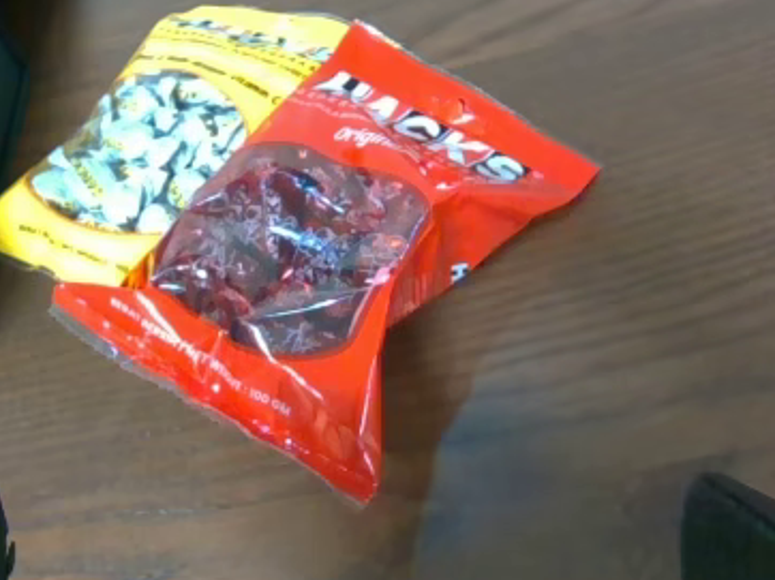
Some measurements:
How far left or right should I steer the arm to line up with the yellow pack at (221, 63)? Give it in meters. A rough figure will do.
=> 0.05 meters to the left.
